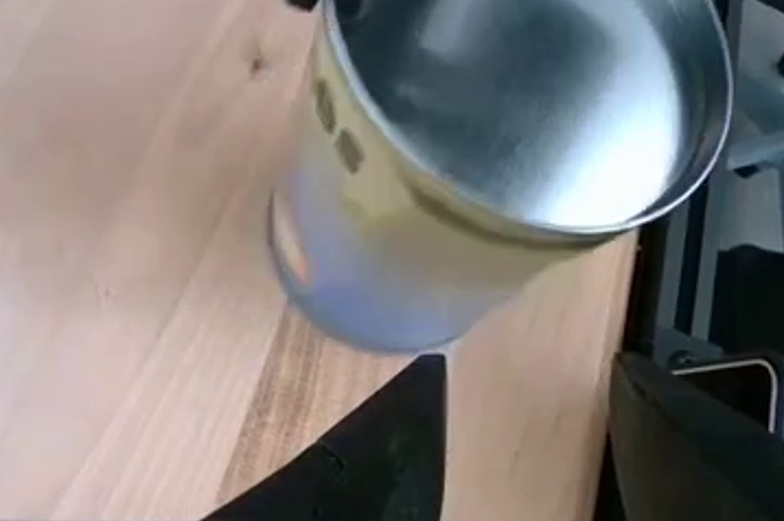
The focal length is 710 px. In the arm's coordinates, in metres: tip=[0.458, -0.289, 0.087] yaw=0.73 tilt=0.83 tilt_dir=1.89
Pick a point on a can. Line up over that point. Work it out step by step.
Can: at (513, 110)
Going straight down, the gripper lands at: (373, 446)
Gap right in the picture ≈ -0.010 m (measured parallel to the ground, though from here the point appears right of the landing spot)
Gap up in the picture ≈ 0.035 m
Picture right, in the arm's axes = (cos(yaw), sin(yaw)) = (cos(0.73), sin(0.73)) = (0.745, 0.667)
Picture up, in the arm's axes = (-sin(yaw), cos(yaw)) = (-0.667, 0.745)
Move = gap right × picture right + gap up × picture up = -0.010 × (0.745, 0.667) + 0.035 × (-0.667, 0.745) = (-0.031, 0.019) m
New position = tip + move = (0.458, -0.289) + (-0.031, 0.019) = (0.427, -0.270) m
Length of the move = √((-0.031)² + 0.019²) = 0.036 m
Lined up to begin with (within 0.02 m)? 0.036 ≥ 0.02, so no
